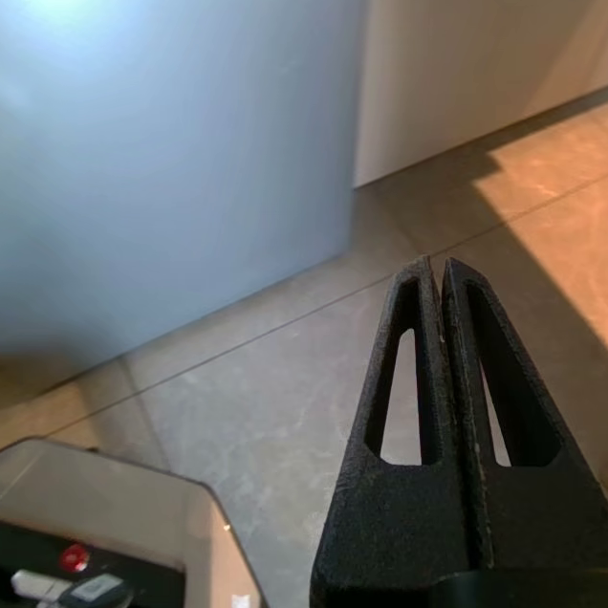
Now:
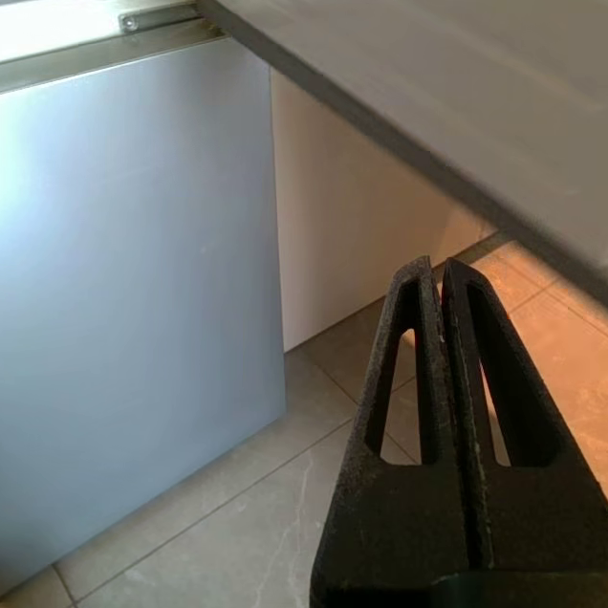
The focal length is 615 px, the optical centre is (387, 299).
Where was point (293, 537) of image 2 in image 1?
[340, 369]
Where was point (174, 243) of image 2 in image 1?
[255, 56]
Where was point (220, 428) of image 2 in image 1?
[282, 255]
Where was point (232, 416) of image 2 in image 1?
[295, 245]
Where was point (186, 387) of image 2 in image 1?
[253, 211]
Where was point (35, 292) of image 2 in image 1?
[110, 91]
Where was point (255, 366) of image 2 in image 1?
[324, 199]
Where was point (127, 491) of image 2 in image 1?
[189, 302]
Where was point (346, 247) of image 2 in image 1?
[434, 84]
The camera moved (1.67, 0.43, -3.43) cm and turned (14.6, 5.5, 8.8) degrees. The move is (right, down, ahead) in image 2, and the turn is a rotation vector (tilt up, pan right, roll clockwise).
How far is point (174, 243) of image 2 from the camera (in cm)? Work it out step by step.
Same point in image 1: (255, 56)
Lens distortion: small
With the camera's turn undone = (255, 56) rotated by (-14.6, -5.5, -8.8) degrees = (179, 246)
Disparity in x = 179 − 174 = 5 px, too small to triangulate
Depth by eye ≈ 77.9 cm
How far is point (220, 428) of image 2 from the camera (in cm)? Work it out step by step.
Same point in image 1: (282, 255)
Lens distortion: small
With the camera's turn undone = (282, 255) rotated by (-14.6, -5.5, -8.8) degrees = (224, 435)
Disparity in y = 435 − 428 = 7 px, too small to triangulate
Depth by eye ≈ 107.8 cm
